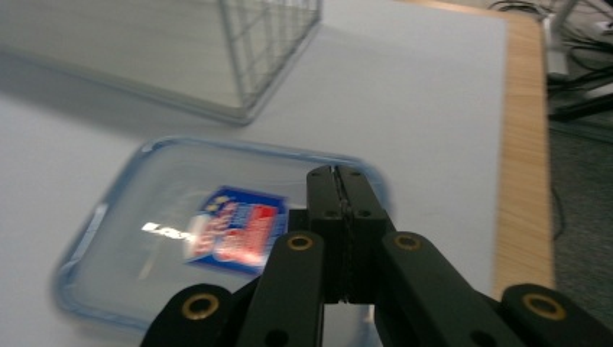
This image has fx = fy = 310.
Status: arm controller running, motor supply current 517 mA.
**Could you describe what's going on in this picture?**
A black gripper reaches over a table with a white surface and a wooden edge. Beneath it is a clear container with a bluish rim, with a small blue and red item inside, and part of a wire-sided object stands behind it. Some dark cables are visible on the floor at the upper right.

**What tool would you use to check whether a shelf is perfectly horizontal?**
A spirit level

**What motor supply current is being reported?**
517 mA

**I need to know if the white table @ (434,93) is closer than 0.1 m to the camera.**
No

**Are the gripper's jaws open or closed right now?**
The gripper looks closed, with its two fingers pressed together.

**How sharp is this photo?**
It's rather blurry, especially around the container, while the gripper looks somewhat clearer.

